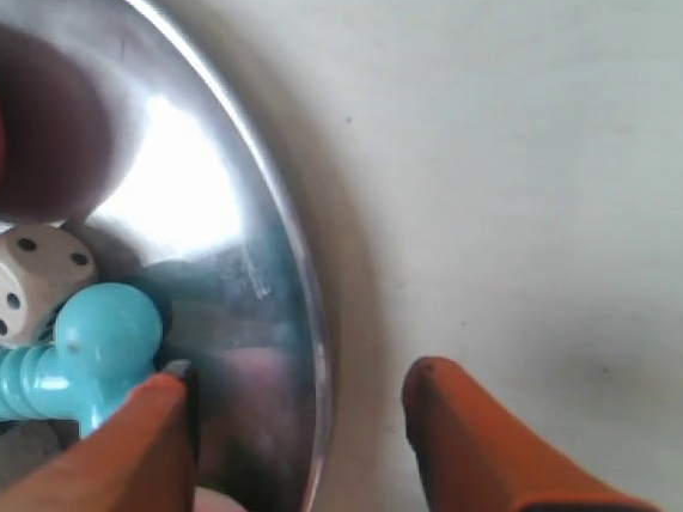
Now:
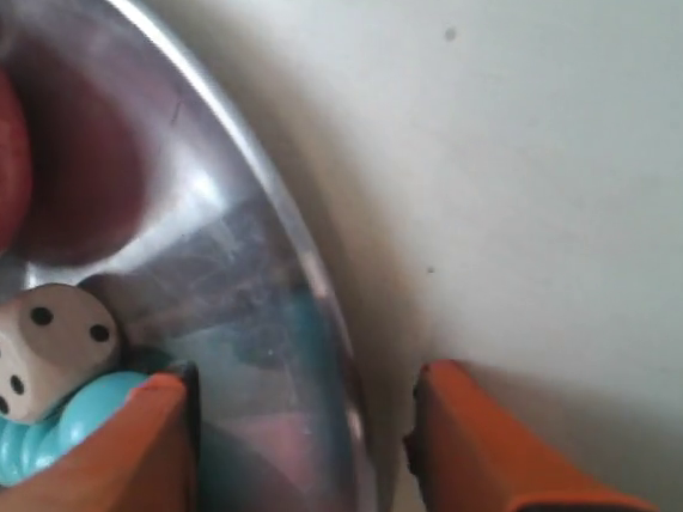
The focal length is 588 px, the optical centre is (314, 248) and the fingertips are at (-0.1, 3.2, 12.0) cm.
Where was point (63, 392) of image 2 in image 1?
[55, 303]
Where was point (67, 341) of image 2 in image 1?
[53, 264]
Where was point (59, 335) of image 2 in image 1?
[45, 259]
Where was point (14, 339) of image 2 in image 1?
[7, 262]
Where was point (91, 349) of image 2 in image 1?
[74, 270]
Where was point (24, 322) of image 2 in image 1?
[13, 249]
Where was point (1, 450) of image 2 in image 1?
[2, 385]
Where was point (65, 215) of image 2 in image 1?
[34, 173]
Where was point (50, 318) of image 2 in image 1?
[35, 247]
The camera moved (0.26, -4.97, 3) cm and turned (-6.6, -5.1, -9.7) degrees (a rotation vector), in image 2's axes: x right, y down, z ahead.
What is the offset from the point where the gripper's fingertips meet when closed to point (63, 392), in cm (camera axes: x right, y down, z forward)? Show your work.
Match in image 1: (55, 303)
Lens distortion: small
With the camera's turn undone = (55, 303) rotated by (6.6, 5.1, 9.7) degrees = (115, 196)
Parallax in y = 196 - 392 = -196 px
Pixels from centre = 196 - 248 = -52 px
Depth = (focal length * move down - pixels from centre * move ahead) / parallax = (588 * (-4.97) - (-52) * 3) / (-196) = (-2922.36 - (-156)) / (-196) = -2766.36 / (-196) = 14.1 cm
Right of the camera = (x - centre x) * depth / focal length = (63 - 314) * 14.1 / 588 = -6.0 cm
Down from the camera = (y - centre y) * depth / focal length = (392 - 248) * 14.1 / 588 = 3.5 cm
Offset = (right, down, depth) - fingertips = (-6.0, 3.5, 14.1) - (-0.1, 3.2, 12.0) = (-5.9, 0.3, 2.1) cm
Is that point where the fingertips would close? no
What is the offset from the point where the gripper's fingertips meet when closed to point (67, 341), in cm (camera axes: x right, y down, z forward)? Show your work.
Match in image 1: (53, 264)
Lens distortion: small
With the camera's turn undone = (53, 264) rotated by (6.6, 5.1, 9.7) degrees = (118, 158)
Parallax in y = 158 - 341 = -183 px
Pixels from centre = 158 - 248 = -90 px
Depth = (focal length * move down - pixels from centre * move ahead) / parallax = (588 * (-4.97) - (-90) * 3) / (-183) = (-2922.36 - (-270)) / (-183) = -2652.36 / (-183) = 14.5 cm
Right of the camera = (x - centre x) * depth / focal length = (67 - 314) * 14.5 / 588 = -6.1 cm
Down from the camera = (y - centre y) * depth / focal length = (341 - 248) * 14.5 / 588 = 2.3 cm
Offset = (right, down, depth) - fingertips = (-6.1, 2.3, 14.5) - (-0.1, 3.2, 12.0) = (-6.0, -0.9, 2.5) cm
Is that point where the fingertips would close? no
